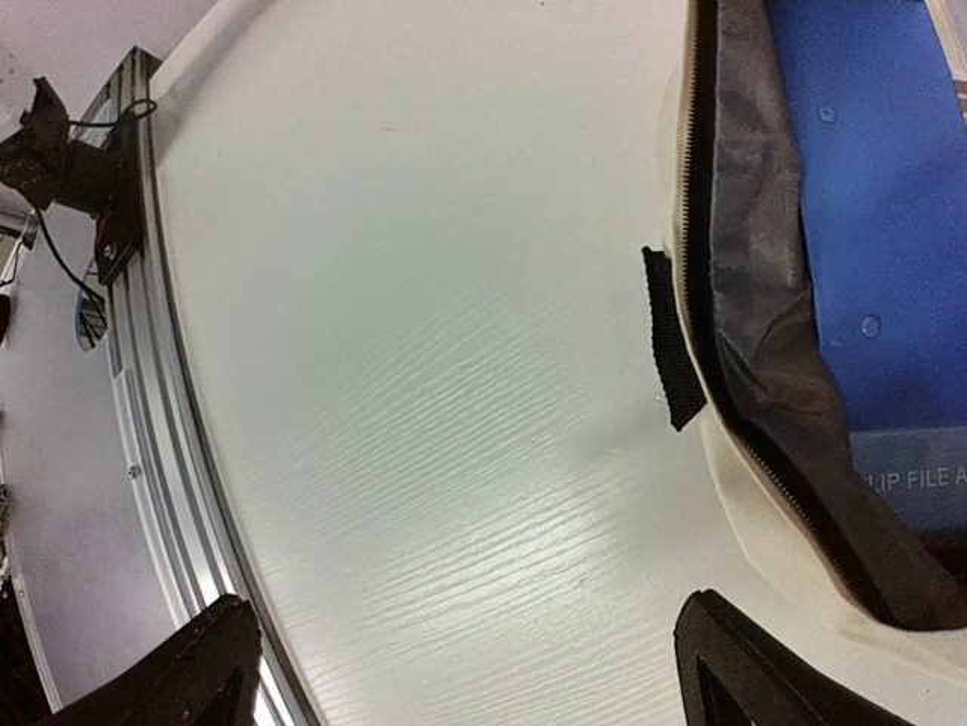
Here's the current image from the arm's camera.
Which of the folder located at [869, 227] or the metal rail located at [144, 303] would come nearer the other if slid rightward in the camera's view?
the metal rail

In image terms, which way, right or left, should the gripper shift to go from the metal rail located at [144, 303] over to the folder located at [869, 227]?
right

